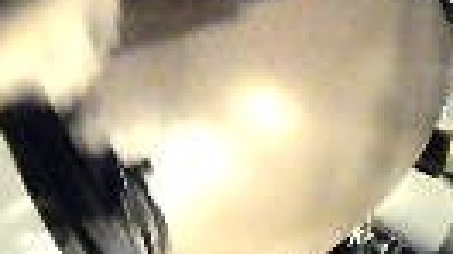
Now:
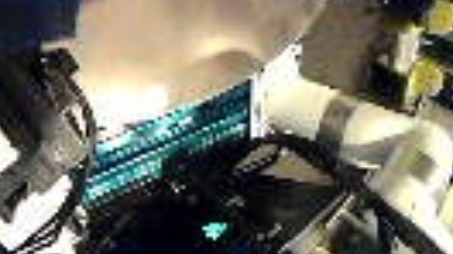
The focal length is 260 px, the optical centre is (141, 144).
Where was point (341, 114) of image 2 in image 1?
out of view
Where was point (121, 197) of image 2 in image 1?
out of view
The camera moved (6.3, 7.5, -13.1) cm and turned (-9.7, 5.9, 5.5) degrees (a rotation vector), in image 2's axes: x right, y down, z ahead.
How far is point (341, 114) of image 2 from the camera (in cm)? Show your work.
Match in image 1: out of view, so can't triangulate
Depth ≈ 31.1 cm
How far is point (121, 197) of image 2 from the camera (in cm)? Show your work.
Match in image 1: out of view, so can't triangulate
Depth ≈ 39.0 cm
